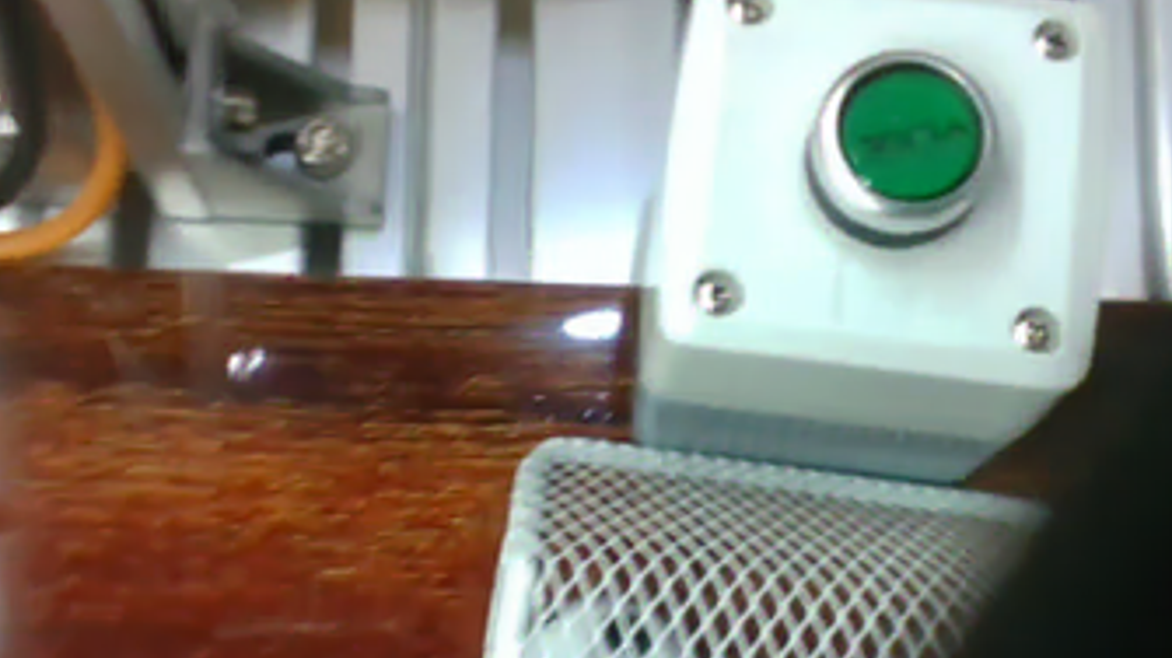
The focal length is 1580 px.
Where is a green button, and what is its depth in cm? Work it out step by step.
Pixel: (911, 120)
Edge pixels: (841, 133), (984, 133)
Apparent size = 984 - 841 = 143 px
Actual size ~ 2.3 cm
Depth = focal length * actual size / apparent size = 1580 * 2.3 / 143 = 25.4 cm
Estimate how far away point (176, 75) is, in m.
0.291
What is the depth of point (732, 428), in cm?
30.4
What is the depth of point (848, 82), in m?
0.253
